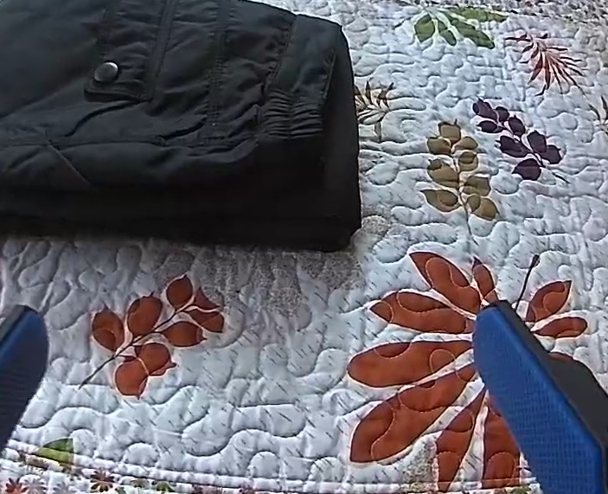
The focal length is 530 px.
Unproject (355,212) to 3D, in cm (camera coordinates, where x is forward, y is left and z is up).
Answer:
(33.6, -3.2, 2.2)

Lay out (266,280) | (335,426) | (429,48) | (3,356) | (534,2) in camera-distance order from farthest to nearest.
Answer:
(534,2) > (429,48) > (266,280) > (335,426) > (3,356)

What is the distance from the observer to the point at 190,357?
30.2cm

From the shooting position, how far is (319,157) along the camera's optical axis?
0.314 m

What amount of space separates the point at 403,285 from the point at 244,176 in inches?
4.90

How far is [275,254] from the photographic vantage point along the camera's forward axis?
349 millimetres

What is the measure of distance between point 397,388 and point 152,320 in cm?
15.1

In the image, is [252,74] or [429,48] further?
[429,48]

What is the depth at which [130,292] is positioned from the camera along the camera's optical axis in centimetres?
32.3

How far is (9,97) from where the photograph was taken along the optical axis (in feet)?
1.038

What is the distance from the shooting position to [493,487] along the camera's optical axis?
0.897 feet

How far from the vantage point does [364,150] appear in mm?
403

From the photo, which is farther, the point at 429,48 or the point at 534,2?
the point at 534,2

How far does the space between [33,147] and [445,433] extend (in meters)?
0.296

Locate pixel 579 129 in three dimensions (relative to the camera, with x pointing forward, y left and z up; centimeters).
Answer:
(43.3, -25.5, 9.7)

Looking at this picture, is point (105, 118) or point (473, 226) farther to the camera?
point (473, 226)

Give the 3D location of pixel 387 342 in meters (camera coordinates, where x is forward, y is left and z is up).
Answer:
(0.319, -0.051, -0.059)

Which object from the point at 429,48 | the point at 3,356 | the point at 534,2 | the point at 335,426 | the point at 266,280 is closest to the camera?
the point at 3,356

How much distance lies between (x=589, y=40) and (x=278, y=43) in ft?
1.308

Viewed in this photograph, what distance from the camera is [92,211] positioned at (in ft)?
1.004

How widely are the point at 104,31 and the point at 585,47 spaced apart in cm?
49.9

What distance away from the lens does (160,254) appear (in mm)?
340

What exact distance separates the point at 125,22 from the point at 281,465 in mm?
315
